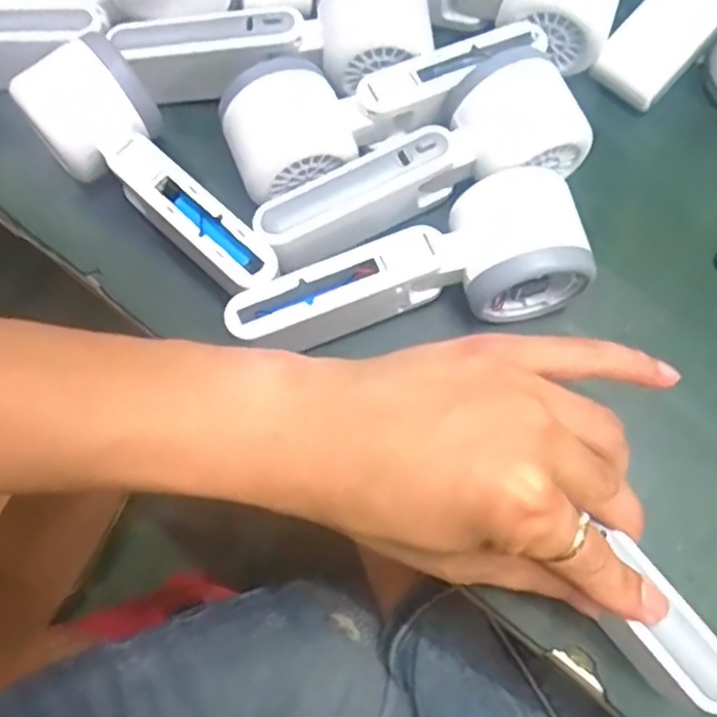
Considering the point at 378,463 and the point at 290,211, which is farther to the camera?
the point at 290,211

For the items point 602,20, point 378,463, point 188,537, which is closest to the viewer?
point 378,463

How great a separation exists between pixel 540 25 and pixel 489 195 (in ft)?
0.35

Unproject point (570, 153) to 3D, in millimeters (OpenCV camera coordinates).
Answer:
(103, -99, 342)

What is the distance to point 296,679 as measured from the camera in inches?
17.28

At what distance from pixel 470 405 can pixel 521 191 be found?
0.417 ft

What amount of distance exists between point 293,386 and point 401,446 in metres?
0.04

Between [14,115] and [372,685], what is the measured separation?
421 millimetres

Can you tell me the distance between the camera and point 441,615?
16.74 inches

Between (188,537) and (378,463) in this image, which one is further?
(188,537)

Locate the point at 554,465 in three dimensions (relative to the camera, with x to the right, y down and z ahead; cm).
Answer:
(6.6, 3.6, 23.8)

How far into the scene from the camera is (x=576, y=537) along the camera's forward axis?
23.6 centimetres

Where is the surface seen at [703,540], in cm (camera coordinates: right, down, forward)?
(15.9, 8.4, 32.5)

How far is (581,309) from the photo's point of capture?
1.157ft

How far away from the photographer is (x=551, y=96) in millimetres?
332

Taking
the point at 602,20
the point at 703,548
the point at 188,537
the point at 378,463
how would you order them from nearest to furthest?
1. the point at 378,463
2. the point at 703,548
3. the point at 602,20
4. the point at 188,537

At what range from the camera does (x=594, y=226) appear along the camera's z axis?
372mm

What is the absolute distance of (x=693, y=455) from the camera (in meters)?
0.34

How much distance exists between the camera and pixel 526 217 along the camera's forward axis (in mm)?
321

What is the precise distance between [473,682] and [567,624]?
0.388 feet

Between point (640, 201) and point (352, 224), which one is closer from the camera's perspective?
point (352, 224)

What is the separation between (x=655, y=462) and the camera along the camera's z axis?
0.34 metres

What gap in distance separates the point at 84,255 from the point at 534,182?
0.26m
